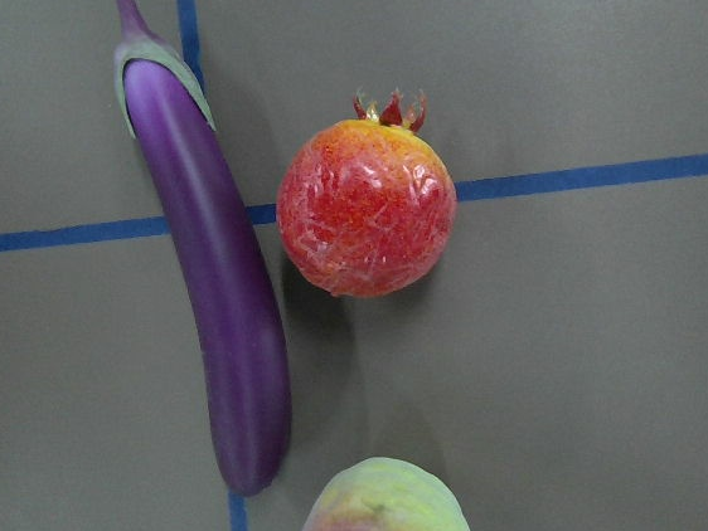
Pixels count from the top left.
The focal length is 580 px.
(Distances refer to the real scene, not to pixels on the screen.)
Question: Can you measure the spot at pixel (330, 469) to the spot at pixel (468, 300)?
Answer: Roughly 11.6 cm.

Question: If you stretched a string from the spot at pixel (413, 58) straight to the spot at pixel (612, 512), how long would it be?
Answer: Roughly 24.7 cm.

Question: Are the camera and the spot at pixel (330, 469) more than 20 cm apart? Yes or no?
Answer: Yes.

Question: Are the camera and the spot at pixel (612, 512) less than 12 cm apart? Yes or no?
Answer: No.

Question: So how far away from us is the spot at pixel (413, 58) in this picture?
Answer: Roughly 29.1 cm.

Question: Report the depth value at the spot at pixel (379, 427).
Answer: Roughly 30.4 cm.

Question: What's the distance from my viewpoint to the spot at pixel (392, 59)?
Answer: Roughly 29.3 cm.

